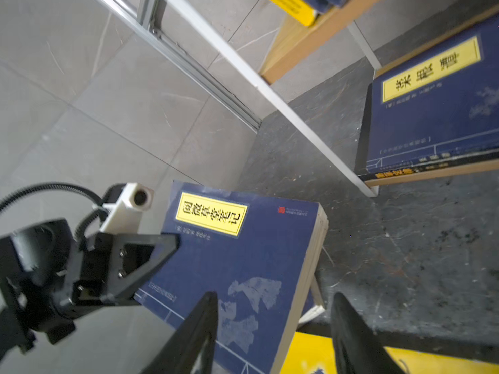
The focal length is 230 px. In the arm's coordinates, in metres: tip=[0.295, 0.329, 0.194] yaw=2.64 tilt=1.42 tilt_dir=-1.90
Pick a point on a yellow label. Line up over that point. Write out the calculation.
Yellow label: pixel (456, 58)
Where the gripper would land: below the image
Gap right in the image ≈ 0.154 m
Gap up in the image ≈ 0.200 m
Image right, in the arm's axes = (cos(yaw), sin(yaw)) = (cos(2.64), sin(2.64)) = (-0.877, 0.481)
Image up, in the arm's axes = (-sin(yaw), cos(yaw)) = (-0.481, -0.877)
Move = gap right × image right + gap up × image up = 0.154 × (-0.877, 0.481) + 0.200 × (-0.481, -0.877) = (-0.231, -0.101) m
Goal = tip + move = (0.295, 0.329) + (-0.231, -0.101) = (0.064, 0.228) m
Length of the move = √((-0.231)² + (-0.101)²) = 0.252 m
Lined up to begin with (within 0.02 m)? 0.252 ≥ 0.02, so no
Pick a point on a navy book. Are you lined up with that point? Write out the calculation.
Navy book: pixel (252, 238)
Where the gripper would land: below the image
Gap right in the image ≈ -0.069 m
Gap up in the image ≈ 0.084 m
Image right, in the arm's axes = (cos(yaw), sin(yaw)) = (cos(2.64), sin(2.64)) = (-0.877, 0.481)
Image up, in the arm's axes = (-sin(yaw), cos(yaw)) = (-0.481, -0.877)
Move = gap right × image right + gap up × image up = -0.069 × (-0.877, 0.481) + 0.084 × (-0.481, -0.877) = (0.020, -0.107) m
Goal = tip + move = (0.295, 0.329) + (0.020, -0.107) = (0.315, 0.222) m
Length of the move = √(0.020² + (-0.107)²) = 0.109 m
Lined up (within 0.02 m)? 0.109 ≥ 0.02, so no
